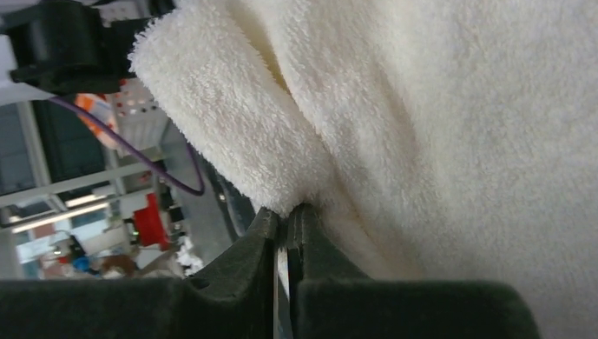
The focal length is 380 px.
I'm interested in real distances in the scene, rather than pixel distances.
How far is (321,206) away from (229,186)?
0.904ft

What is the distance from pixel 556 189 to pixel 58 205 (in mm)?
2460

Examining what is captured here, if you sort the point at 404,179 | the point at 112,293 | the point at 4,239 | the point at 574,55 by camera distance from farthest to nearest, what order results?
the point at 4,239 > the point at 404,179 > the point at 574,55 > the point at 112,293

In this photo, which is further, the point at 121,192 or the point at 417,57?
the point at 121,192

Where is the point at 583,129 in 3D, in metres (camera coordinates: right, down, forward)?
(0.067, -0.009, 0.085)

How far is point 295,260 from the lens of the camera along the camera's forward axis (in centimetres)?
8.8

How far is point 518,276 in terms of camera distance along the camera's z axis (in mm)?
108

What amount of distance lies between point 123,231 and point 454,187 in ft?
3.797

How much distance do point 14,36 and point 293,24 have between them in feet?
1.199

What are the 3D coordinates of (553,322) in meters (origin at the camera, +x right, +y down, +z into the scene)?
(0.072, 0.043, 0.104)

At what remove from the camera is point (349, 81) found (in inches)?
4.82

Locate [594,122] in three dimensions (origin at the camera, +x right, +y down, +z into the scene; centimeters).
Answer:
(6.7, -1.1, 8.3)

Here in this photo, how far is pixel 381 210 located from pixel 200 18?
0.090 meters

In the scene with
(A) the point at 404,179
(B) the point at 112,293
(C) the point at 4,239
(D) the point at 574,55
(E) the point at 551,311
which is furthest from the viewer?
(C) the point at 4,239

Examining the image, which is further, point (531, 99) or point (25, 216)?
point (25, 216)

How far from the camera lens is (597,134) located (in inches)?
3.30

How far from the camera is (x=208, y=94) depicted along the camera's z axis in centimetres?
12.7

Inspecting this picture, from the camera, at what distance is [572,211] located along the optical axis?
3.63 inches

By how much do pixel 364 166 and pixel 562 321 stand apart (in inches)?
2.83

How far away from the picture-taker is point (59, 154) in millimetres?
1934

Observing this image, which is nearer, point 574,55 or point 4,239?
point 574,55

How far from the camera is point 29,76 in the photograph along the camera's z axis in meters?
0.352

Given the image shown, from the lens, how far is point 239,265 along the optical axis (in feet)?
0.274
